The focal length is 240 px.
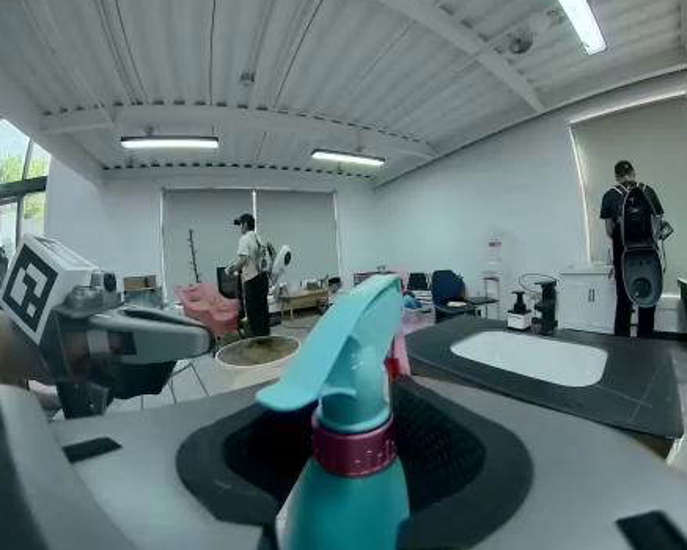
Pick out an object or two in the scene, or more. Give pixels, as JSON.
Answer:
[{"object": "bottle", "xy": [341, 500]}]

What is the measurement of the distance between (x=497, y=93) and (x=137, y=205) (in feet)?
19.553

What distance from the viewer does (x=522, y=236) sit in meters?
2.781

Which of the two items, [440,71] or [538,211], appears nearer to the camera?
[440,71]

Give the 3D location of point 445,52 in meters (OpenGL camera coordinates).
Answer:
(0.941, 2.064, -1.568)

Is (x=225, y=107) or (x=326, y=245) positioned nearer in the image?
(x=225, y=107)

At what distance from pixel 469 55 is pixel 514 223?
2.258 metres

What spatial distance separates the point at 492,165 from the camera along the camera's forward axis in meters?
2.983

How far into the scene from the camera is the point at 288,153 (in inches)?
149.46

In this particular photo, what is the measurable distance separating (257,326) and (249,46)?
3038mm

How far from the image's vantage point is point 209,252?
4.223m

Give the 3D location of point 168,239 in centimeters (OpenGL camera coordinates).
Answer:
(-329.5, 62.0, -390.9)

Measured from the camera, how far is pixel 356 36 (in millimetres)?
1452

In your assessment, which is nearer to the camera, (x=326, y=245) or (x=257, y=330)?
(x=257, y=330)

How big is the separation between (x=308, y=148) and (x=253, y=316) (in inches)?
110.66

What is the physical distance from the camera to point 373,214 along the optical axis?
17.814 ft

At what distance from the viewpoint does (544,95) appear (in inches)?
74.20

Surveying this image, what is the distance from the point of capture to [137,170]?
3416 mm
